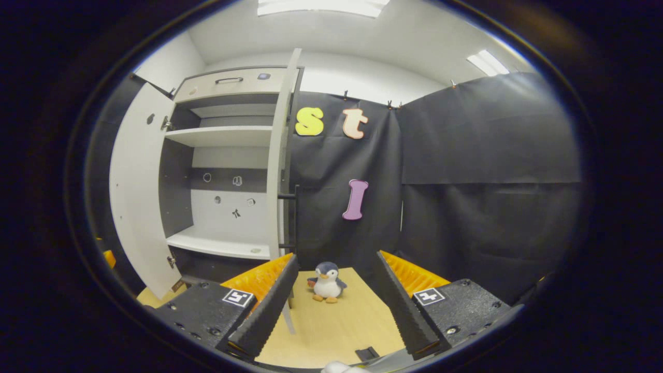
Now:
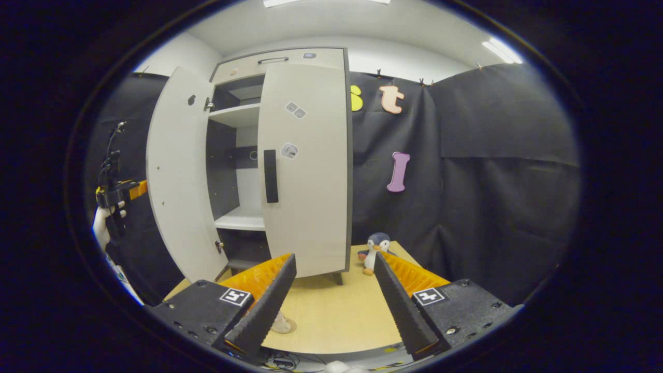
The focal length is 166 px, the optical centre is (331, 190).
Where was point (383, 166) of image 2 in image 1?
[339, 193]
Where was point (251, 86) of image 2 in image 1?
[210, 106]
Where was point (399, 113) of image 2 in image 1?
[361, 138]
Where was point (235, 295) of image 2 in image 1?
on the gripper
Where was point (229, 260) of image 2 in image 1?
[182, 275]
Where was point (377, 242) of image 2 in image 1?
[324, 271]
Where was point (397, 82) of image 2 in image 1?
[363, 105]
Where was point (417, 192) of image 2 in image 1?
[375, 220]
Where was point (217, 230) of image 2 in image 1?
[169, 247]
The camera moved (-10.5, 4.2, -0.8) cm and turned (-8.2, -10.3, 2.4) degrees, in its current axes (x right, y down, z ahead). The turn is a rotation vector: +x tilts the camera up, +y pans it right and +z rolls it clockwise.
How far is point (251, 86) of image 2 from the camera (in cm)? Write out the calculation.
In image 1: (210, 106)
Lens distortion: too large to triangulate
Depth ≈ 48.7 cm
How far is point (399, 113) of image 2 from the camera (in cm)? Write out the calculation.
In image 1: (361, 138)
Lens distortion: too large to triangulate
Depth ≈ 96.0 cm
